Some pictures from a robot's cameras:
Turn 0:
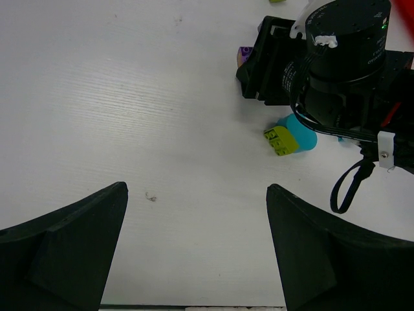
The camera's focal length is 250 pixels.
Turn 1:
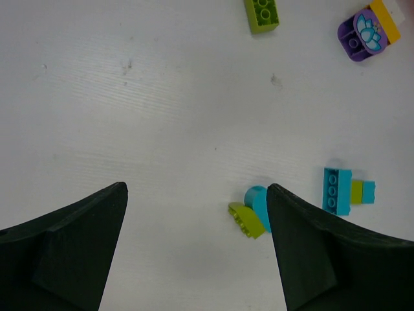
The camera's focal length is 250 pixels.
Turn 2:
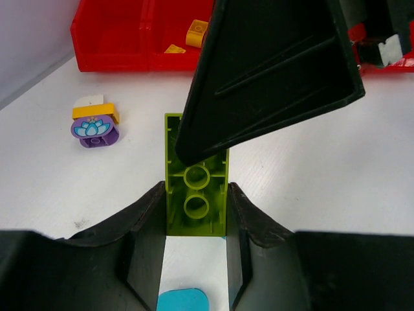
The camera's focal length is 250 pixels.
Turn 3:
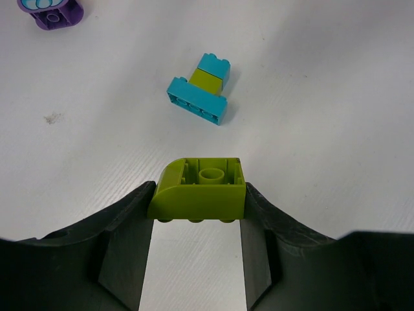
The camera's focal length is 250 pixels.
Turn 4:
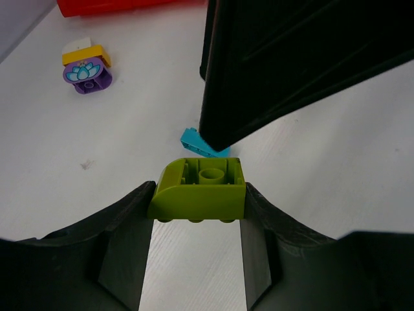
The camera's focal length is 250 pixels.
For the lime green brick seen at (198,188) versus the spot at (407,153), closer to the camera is the lime green brick seen at (198,188).
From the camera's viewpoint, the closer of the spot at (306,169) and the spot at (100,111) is the spot at (306,169).
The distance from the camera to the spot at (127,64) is 0.404 meters.
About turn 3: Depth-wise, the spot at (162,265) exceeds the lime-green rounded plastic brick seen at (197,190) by 0.151 meters.
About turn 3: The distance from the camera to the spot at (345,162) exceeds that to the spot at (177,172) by 0.146 meters.
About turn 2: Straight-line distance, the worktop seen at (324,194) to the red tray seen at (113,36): 0.481 meters.
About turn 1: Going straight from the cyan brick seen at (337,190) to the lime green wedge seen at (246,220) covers 0.136 meters.
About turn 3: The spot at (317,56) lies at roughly 0.299 meters from the camera.
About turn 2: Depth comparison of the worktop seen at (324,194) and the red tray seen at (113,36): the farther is the red tray.
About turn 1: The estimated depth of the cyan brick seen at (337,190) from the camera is 0.339 meters.
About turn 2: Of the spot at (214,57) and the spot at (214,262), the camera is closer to the spot at (214,57).
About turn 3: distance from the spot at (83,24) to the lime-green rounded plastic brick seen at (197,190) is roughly 0.313 meters
